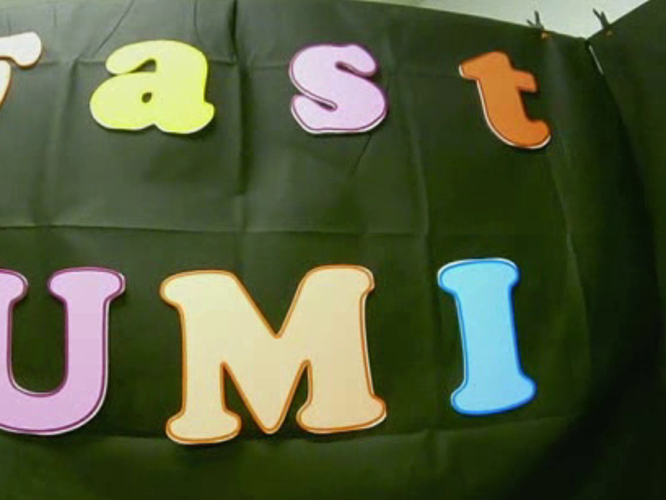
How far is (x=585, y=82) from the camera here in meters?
0.94

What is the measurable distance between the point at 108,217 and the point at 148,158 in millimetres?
136

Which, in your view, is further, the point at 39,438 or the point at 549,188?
the point at 549,188

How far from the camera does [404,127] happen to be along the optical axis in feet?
2.97

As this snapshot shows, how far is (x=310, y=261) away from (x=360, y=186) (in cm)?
17.3

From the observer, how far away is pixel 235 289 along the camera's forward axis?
757mm

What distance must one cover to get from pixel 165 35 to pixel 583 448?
1.15 metres

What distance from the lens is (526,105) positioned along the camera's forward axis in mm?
961

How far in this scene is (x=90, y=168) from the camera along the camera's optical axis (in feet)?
2.54

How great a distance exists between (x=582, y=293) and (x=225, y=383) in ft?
2.02

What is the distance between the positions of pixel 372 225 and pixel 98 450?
23.07 inches

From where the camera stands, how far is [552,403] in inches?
30.29

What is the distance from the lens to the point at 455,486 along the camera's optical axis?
2.385 ft

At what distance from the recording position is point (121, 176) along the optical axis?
78.4cm

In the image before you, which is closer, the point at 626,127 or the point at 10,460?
the point at 10,460

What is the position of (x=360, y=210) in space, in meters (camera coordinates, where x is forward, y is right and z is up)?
(0.843, 0.047, 0.072)

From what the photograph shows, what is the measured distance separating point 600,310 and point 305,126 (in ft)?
2.06

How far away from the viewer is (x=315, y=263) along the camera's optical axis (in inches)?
31.49

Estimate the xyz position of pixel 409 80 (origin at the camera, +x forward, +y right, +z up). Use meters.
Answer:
(0.943, 0.162, 0.366)

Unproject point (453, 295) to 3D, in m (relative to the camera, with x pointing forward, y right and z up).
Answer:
(0.809, 0.196, -0.079)

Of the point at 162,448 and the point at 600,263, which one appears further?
the point at 600,263
